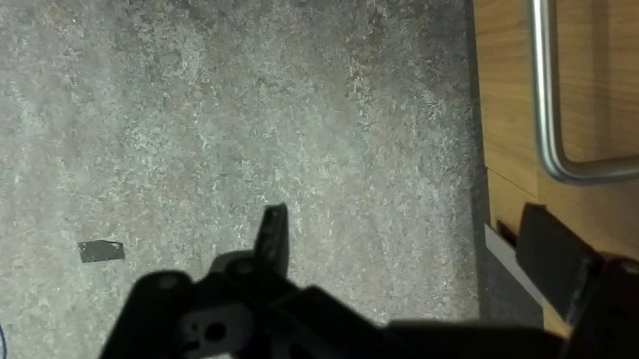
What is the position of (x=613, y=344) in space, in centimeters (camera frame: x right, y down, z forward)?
(5.5, 3.1, 8.3)

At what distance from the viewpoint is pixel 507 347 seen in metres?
0.09

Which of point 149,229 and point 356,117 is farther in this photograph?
point 149,229

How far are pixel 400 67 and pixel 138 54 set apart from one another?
52.3cm

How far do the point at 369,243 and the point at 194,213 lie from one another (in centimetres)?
38.6

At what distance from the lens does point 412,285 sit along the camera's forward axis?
38.45 inches

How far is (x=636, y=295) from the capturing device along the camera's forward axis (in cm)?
10.2

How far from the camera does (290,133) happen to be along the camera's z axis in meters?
0.91

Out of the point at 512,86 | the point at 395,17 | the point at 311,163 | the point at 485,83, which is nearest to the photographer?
the point at 512,86

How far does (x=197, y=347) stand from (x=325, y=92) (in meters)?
0.80

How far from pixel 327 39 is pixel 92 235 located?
0.66m

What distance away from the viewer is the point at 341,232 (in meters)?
0.95

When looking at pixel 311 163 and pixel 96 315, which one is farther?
pixel 96 315

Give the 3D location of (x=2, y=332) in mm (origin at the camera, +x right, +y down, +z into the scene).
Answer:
(-736, 357, 1032)

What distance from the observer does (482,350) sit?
0.295ft

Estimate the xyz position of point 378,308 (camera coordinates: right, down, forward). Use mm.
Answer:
(131, 288, 993)

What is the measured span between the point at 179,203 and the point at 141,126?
7.13 inches

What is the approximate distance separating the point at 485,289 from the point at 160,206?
2.396 feet

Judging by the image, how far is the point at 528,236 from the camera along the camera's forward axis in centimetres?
15.6

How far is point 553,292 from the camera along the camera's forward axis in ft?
0.45

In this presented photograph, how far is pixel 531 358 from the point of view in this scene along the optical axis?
8.8 centimetres

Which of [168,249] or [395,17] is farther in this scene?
[168,249]

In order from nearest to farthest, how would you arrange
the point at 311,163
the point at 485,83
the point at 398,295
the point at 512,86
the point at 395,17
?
the point at 512,86
the point at 485,83
the point at 395,17
the point at 311,163
the point at 398,295
